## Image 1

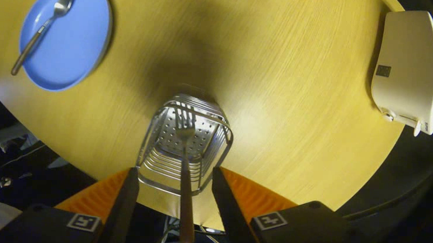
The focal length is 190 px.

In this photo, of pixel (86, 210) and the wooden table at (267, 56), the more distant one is the wooden table at (267, 56).
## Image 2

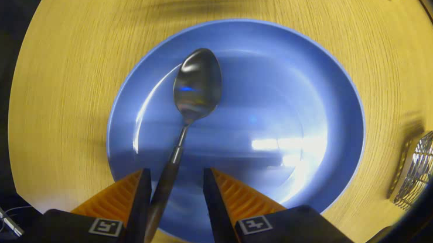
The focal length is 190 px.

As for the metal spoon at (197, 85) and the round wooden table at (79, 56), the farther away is the round wooden table.
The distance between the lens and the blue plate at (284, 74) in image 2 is 14.0 cm.
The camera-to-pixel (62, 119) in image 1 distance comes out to 24.6 cm.
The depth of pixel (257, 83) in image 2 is 14.4 cm.
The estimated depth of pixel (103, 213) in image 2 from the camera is 7.3 cm.
